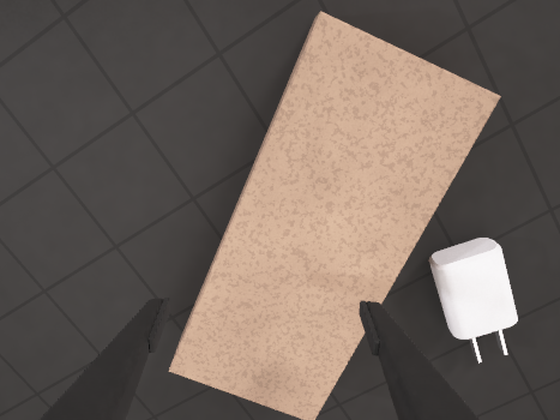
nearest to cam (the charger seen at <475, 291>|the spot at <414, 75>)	The spot at <414, 75>.
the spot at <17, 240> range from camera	22 cm.
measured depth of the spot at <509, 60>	19 cm.
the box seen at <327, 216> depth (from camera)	18 cm.
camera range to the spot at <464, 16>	19 cm.
